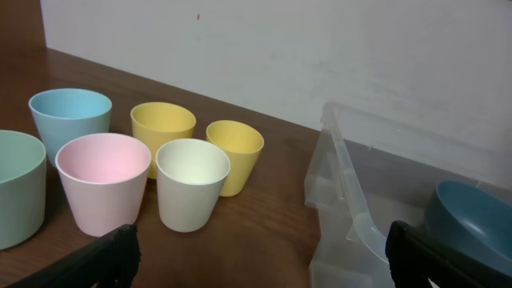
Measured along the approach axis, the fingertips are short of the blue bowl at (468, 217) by 8.6 inches.
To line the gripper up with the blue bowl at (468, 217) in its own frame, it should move 12.0 inches right and 7.3 inches down.
